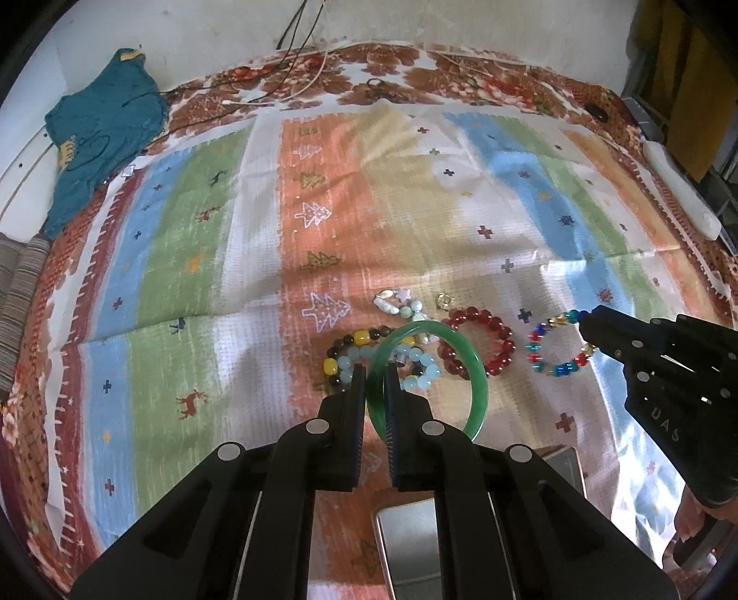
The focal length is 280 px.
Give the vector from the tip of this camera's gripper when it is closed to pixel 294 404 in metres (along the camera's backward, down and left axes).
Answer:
(-0.083, 0.046, 0.064)

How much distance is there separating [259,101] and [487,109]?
0.514 meters

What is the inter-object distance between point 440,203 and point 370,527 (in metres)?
0.343

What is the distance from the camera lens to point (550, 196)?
0.348 m

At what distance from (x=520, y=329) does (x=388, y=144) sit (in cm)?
32.4

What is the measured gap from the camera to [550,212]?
0.330m

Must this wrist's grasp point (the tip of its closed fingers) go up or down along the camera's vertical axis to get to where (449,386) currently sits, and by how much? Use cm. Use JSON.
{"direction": "down", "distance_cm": 3.5}

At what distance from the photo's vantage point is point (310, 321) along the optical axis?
0.248 m

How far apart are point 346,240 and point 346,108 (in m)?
0.347

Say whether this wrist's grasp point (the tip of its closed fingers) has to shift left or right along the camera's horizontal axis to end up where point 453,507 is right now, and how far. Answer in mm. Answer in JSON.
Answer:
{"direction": "right", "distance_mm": 17}

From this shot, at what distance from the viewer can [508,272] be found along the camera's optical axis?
27.7 cm

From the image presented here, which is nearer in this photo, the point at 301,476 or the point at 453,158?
the point at 301,476

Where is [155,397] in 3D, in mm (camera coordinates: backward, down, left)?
(-203, 90, 211)

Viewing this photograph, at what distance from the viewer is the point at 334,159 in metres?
0.364

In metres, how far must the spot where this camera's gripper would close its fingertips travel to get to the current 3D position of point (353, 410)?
0.043

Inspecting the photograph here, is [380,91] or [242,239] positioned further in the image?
[380,91]

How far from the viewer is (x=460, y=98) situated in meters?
0.516

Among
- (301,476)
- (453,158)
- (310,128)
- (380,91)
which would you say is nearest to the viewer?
(301,476)

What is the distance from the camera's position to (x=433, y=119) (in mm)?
440

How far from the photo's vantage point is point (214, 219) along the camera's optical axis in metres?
0.307

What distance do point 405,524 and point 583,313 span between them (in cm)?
19.8

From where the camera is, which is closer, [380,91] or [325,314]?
[325,314]

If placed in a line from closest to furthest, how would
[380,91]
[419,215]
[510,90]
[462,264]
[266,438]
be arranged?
[266,438], [462,264], [419,215], [380,91], [510,90]

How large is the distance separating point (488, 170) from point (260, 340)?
38.6 centimetres

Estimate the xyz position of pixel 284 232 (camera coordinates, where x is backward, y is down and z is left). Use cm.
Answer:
(-30.0, -8.1, 10.1)

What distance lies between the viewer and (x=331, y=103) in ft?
1.525

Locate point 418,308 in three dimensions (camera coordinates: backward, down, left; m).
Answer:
(-0.255, 0.003, -0.040)
